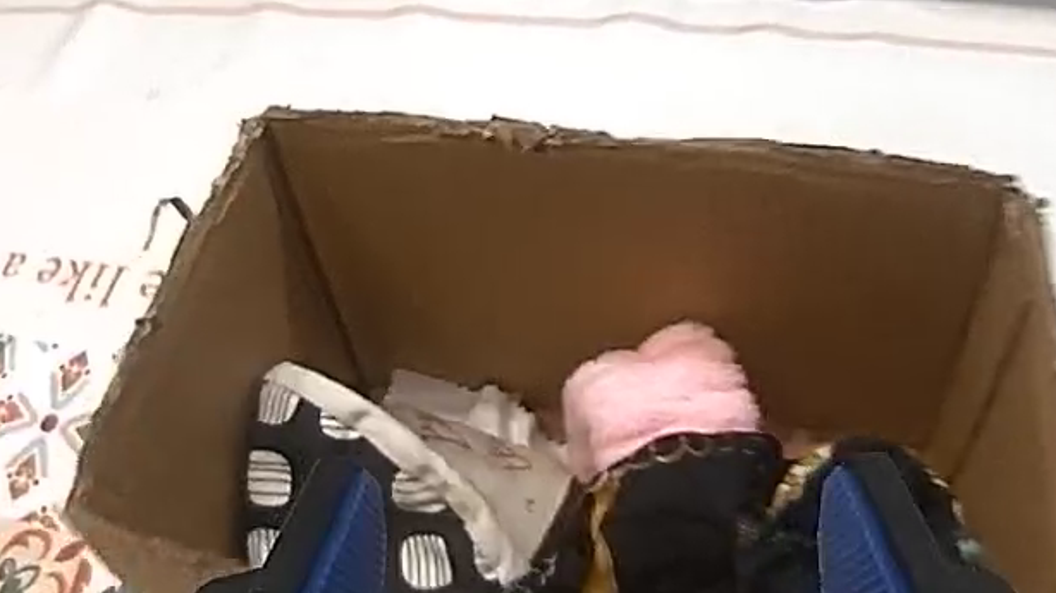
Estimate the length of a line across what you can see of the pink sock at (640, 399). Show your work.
Real size: about 5.8 cm
Opposite edges: (561, 422), (741, 371)
Apparent size = sqrt((741 - 561)^2 + (422 - 371)^2) = 187 px
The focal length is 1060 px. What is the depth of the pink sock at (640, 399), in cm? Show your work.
Distance = focal length * real size / apparent size = 1060 * 5.8 / 187 = 32.9 cm
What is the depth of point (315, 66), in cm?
58.4
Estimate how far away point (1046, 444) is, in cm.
23.4
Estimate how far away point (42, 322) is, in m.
0.459
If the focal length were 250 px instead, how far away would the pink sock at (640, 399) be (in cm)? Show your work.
Distance = focal length * real size / apparent size = 250 * 5.8 / 187 = 7.8 cm
